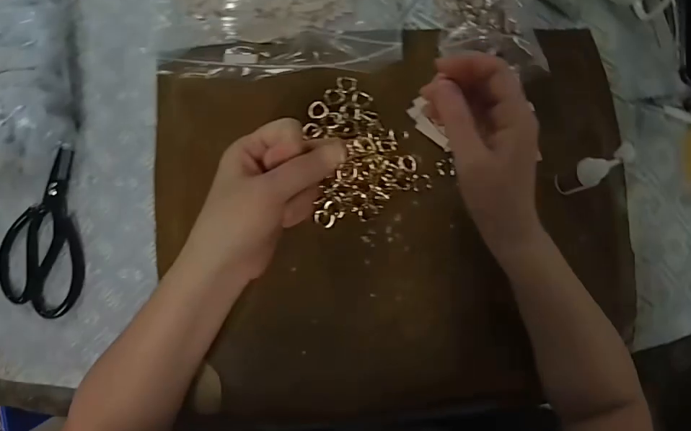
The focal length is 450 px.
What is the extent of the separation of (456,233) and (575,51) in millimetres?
238

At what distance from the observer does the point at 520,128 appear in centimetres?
26.1

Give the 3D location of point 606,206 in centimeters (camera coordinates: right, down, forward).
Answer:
(25.5, -0.2, 37.9)

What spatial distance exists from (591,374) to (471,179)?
0.203 m

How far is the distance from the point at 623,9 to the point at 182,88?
1.672 ft

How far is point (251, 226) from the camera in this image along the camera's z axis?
0.900 feet

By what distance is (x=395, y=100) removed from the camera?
0.380m

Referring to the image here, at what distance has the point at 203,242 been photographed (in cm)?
27.3

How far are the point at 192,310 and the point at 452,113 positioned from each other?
8.39 inches

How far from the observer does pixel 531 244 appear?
0.287m

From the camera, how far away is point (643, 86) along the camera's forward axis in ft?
1.355

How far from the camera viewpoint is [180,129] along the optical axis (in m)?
0.368

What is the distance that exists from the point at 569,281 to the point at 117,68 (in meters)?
0.446

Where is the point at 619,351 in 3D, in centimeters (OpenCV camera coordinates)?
(23.3, 11.7, 30.9)

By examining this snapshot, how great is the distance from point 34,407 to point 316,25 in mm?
487

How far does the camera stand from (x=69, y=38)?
1.229 ft

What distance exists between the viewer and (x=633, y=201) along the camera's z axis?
40.3cm

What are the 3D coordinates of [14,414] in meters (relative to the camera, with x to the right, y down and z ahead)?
(-0.770, 0.519, 0.778)
